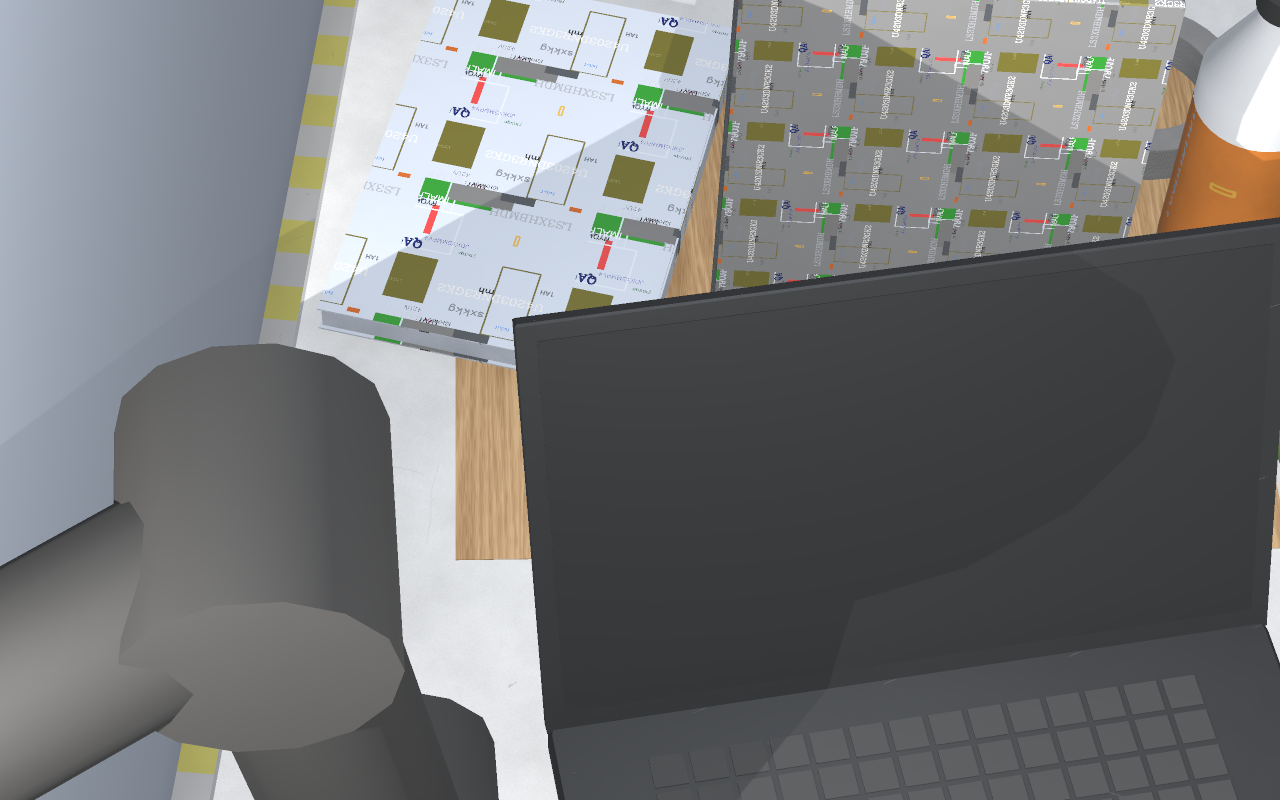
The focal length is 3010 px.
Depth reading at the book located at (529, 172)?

Around 159 cm

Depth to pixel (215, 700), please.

Around 97 cm

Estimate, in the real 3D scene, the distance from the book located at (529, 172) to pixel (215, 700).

Around 66 cm

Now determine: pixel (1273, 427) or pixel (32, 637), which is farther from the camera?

Pixel (1273, 427)

